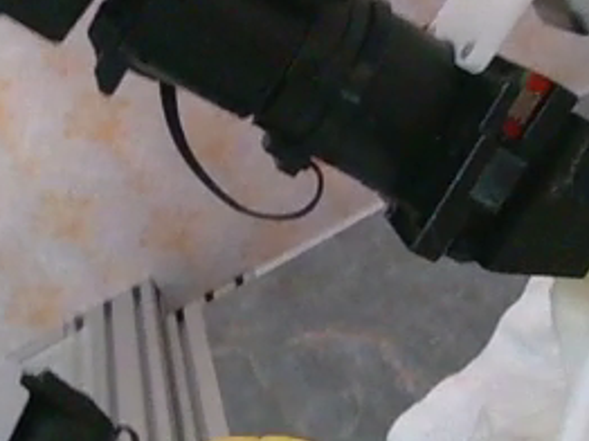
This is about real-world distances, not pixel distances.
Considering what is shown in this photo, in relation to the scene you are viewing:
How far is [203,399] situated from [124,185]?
0.691 feet

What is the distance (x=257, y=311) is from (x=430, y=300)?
14.8 cm

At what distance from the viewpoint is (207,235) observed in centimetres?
79.6

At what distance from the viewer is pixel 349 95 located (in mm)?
271

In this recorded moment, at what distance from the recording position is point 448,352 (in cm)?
56.6

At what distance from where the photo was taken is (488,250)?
28.9 centimetres

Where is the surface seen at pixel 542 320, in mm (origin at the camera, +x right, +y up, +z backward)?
(144, -57, -522)

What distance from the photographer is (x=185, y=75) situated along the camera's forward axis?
0.27 meters

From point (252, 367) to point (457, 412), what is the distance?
185mm

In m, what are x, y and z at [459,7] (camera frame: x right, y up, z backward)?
(0.057, 0.073, -0.299)

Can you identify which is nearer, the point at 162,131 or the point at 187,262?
the point at 162,131

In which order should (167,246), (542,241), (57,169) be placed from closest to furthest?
(542,241), (57,169), (167,246)

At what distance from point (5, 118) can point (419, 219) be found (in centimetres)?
51.4

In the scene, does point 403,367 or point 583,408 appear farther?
point 403,367

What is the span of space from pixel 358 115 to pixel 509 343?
0.30 meters

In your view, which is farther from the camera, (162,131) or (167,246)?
(167,246)

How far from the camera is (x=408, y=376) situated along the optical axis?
22.21 inches

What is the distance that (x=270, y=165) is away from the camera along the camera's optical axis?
0.77 metres

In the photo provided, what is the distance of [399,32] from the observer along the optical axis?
0.908 feet

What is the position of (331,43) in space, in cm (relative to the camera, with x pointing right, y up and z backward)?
(1.1, 5.4, -26.6)

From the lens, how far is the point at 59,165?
2.403 feet

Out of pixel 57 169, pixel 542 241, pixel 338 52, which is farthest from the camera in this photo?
pixel 57 169

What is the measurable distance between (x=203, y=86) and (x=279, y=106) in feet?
0.08
